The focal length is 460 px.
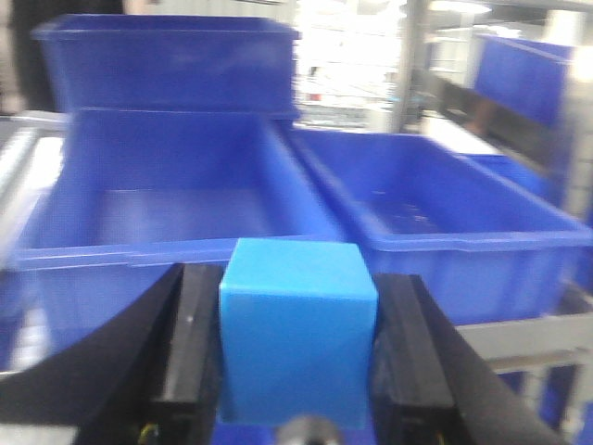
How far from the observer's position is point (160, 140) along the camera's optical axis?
0.888 m

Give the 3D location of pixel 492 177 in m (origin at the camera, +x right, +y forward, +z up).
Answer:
(0.357, 0.801, 0.042)

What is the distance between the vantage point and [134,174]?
0.911m

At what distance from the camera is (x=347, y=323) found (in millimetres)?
101

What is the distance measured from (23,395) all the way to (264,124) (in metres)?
0.838

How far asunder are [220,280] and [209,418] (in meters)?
0.028

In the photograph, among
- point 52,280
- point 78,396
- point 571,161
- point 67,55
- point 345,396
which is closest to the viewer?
point 78,396

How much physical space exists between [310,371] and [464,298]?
1.906 ft

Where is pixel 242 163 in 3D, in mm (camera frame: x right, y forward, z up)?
(-89, 934, 78)

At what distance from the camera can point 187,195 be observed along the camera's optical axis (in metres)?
0.911

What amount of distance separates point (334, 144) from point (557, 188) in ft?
1.370

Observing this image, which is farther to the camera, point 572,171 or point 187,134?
point 187,134

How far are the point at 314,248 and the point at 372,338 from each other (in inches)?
1.13

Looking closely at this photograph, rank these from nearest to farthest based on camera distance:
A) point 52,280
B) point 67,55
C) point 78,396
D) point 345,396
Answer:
point 78,396 < point 345,396 < point 52,280 < point 67,55

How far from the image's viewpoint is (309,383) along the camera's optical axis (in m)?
0.107

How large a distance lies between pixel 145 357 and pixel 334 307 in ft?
0.132

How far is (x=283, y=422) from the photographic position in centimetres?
11.1

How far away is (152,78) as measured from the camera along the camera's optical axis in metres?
0.880

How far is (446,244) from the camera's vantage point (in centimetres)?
57.1

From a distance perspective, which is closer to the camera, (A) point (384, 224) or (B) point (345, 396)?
(B) point (345, 396)

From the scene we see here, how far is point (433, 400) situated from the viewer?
0.076 m

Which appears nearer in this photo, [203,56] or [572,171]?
[572,171]

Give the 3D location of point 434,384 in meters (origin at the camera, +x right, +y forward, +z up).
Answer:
(0.025, 0.079, -0.031)
